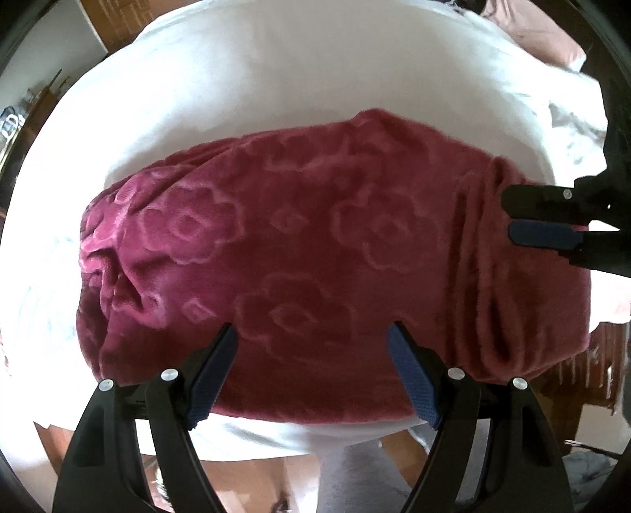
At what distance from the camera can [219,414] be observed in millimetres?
166

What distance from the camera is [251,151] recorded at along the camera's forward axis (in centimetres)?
18.9

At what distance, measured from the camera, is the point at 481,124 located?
0.293 metres

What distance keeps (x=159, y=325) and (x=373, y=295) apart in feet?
0.612

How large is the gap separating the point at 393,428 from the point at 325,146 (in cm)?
29.0

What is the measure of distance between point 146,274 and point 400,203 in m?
0.228

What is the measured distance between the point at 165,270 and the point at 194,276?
2.9 cm

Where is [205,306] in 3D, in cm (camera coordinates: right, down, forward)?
(-9.1, 3.8, 18.8)

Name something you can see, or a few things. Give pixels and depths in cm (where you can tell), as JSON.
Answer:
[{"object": "white bed", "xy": [277, 79], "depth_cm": 25.3}, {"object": "pink pillow", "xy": [545, 36]}, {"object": "dark red fleece pants", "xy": [315, 245], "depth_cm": 19.1}]

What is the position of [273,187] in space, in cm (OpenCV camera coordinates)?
(-3.2, -6.0, 18.9)

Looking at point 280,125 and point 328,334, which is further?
point 280,125

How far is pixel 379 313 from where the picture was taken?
0.185 metres

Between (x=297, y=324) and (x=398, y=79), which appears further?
(x=398, y=79)

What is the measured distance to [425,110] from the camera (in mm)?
274

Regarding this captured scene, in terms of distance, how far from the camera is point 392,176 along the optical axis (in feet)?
0.614

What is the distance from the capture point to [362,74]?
0.265 metres

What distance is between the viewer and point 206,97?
24.7 centimetres
